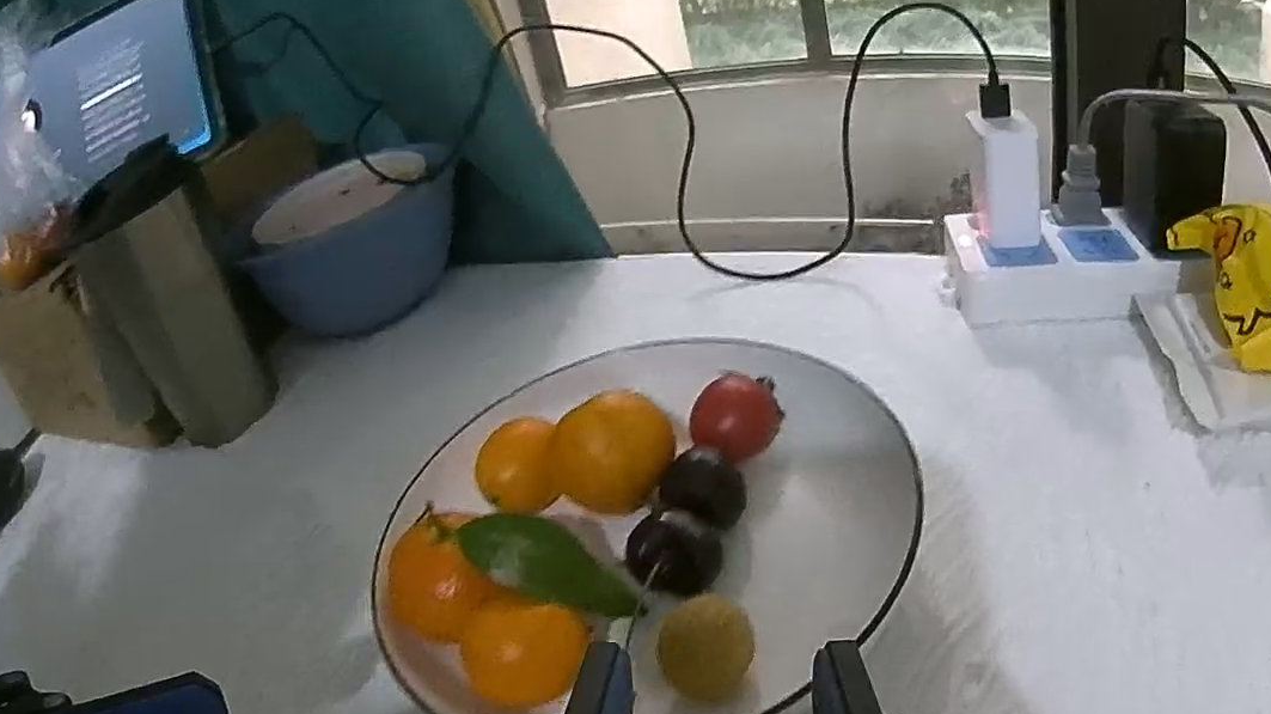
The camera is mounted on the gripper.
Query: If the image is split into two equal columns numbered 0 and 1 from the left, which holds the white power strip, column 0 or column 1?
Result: Column 1
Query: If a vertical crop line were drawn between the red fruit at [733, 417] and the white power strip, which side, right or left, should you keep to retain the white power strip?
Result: Right
